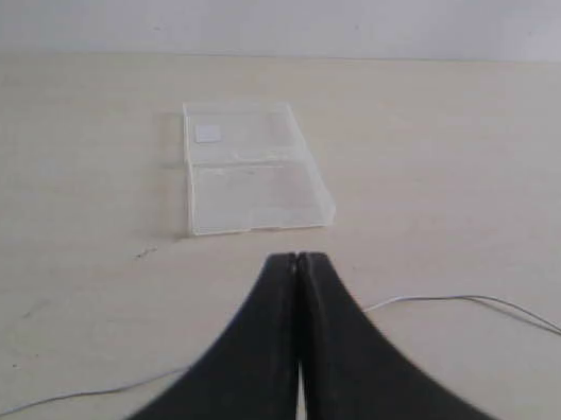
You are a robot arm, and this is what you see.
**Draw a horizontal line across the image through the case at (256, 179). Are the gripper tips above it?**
No.

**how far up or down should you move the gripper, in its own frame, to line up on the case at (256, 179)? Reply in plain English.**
It's 11.2 centimetres down in the gripper's frame.

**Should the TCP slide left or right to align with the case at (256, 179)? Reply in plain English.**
Left, I think.

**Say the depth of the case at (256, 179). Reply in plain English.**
46.0 centimetres, roughly.

